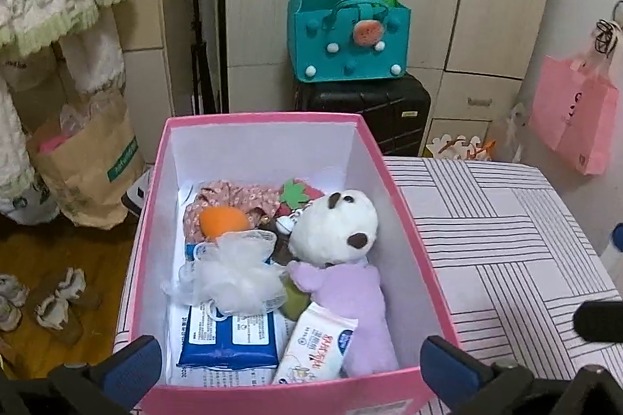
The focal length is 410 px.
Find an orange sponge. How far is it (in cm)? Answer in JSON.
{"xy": [222, 222], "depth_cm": 37.1}
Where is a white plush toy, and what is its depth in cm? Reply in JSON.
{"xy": [340, 230], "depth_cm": 35.2}
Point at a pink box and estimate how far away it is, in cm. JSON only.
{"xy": [282, 399], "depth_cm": 22.6}
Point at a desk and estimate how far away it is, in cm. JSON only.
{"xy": [501, 236], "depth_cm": 45.9}
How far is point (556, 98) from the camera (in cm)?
95.4
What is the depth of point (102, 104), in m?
1.012
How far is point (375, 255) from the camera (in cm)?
39.1
